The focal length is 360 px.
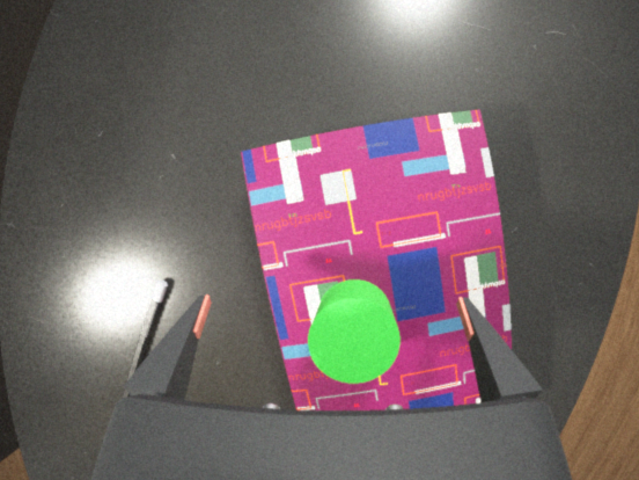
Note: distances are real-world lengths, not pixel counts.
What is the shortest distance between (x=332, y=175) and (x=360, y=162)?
0.049 ft

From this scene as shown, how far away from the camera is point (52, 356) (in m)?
0.242

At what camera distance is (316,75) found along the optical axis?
20.1cm

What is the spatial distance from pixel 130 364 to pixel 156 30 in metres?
0.245

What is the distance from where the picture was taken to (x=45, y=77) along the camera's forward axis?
22.1 cm

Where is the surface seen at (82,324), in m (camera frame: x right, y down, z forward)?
(-0.187, 0.065, 0.234)

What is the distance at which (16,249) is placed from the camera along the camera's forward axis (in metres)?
0.237

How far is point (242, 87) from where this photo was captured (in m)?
0.206

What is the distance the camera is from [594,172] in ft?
0.614

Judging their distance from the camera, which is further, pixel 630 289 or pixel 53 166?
pixel 630 289

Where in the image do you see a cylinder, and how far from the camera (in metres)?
(353,333), 0.141 metres

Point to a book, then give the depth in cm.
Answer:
(388,237), 17.3 cm

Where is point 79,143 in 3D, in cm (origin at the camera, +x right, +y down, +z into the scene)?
(-18.2, -7.3, 22.1)

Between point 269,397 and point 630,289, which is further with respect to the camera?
point 630,289

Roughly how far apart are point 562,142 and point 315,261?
6.91 inches

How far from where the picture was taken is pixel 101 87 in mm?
216

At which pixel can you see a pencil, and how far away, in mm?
(147, 328), 220 mm

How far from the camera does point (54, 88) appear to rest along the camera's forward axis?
0.221 m

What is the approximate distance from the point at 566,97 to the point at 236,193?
0.740ft

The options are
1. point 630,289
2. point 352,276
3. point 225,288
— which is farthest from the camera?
point 630,289
